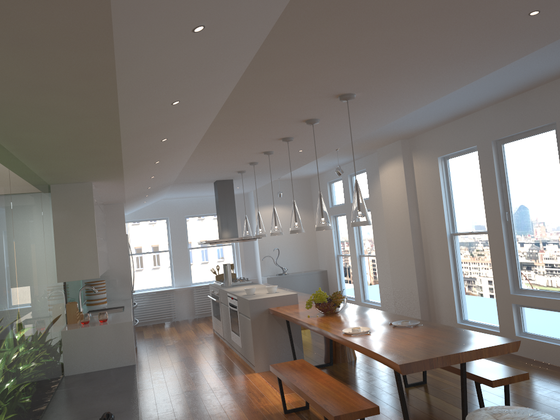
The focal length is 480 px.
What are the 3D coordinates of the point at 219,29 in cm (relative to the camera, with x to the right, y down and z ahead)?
(-26, -77, 206)

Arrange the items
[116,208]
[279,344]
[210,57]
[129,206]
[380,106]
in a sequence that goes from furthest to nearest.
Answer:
[129,206] → [116,208] → [279,344] → [380,106] → [210,57]

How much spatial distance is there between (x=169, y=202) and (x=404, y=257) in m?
5.29

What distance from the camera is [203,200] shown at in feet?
34.1

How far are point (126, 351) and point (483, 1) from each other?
439cm

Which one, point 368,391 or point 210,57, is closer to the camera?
point 210,57

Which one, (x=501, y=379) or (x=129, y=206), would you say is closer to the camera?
(x=501, y=379)

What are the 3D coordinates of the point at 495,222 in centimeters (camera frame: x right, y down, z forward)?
(238, 14, 537)

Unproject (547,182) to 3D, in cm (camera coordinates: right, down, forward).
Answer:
(263, -27, 476)

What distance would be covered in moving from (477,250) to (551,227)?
3.69ft

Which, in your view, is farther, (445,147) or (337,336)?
(445,147)

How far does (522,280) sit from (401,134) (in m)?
2.38

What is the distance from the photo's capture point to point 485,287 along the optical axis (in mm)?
5718

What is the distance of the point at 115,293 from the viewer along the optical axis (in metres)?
7.29

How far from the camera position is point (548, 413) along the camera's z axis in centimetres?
364

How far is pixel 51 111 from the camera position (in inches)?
97.0

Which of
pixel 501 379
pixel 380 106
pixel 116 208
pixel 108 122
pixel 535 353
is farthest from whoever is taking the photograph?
pixel 116 208

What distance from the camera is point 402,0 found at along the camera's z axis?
2.20 metres

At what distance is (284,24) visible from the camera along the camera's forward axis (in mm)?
2324

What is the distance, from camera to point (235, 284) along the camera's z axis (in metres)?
7.65

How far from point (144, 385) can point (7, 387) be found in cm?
293

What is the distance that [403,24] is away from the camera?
2.47 metres

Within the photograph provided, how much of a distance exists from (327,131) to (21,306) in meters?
3.11
